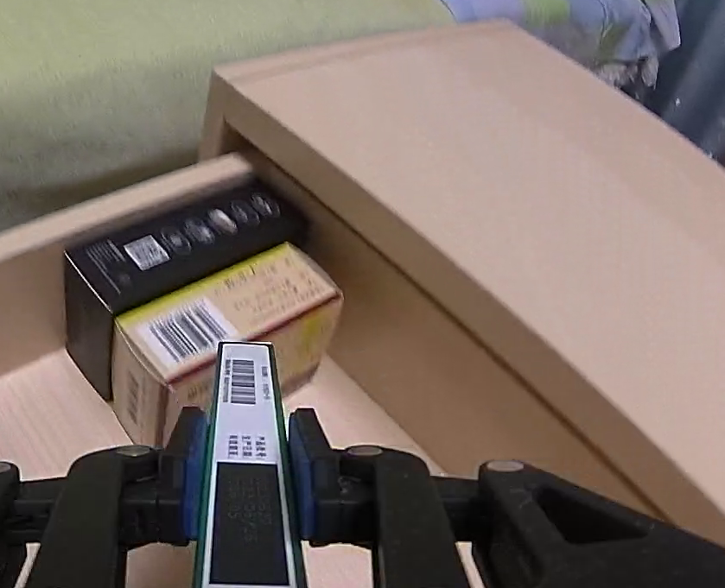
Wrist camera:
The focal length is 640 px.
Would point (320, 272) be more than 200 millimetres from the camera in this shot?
yes
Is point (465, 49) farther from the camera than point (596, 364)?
yes
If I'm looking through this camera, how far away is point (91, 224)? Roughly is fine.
Roughly 282 millimetres from the viewpoint.
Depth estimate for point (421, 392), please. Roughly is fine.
Around 320 millimetres.
